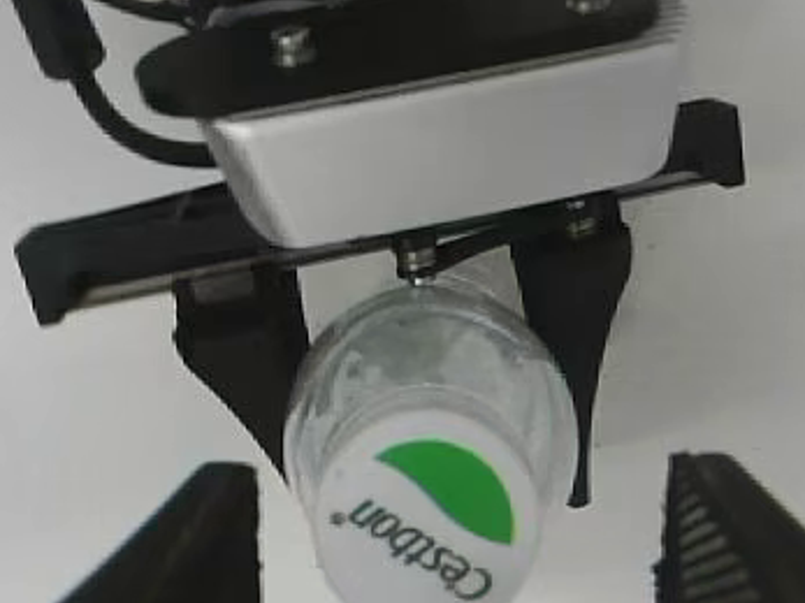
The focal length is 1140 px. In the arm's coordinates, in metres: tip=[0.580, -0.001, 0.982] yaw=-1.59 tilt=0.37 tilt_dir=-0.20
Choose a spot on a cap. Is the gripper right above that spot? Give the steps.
Cap: at (416, 522)
Going straight down, the gripper lands at: (443, 468)
Offset right in the picture ≈ -0.004 m
Offset up in the picture ≈ -0.007 m
Picture right, in the arm's axes = (cos(yaw), sin(yaw)) = (cos(-1.59), sin(-1.59)) = (-0.019, -1.000)
Picture up, in the arm's axes = (-sin(yaw), cos(yaw)) = (1.000, -0.019)
Move = offset right · picture right + offset up · picture up = -0.004 · (-0.019, -1.000) + (-0.007) · (1.000, -0.019) = (-0.007, 0.004) m
Goal = tip + move = (0.580, -0.001) + (-0.007, 0.004) = (0.573, 0.003) m
Distance to move = √((-0.007)² + 0.004²) = 0.008 m
Lined up (within 0.02 m)? 0.008 < 0.02, so yes
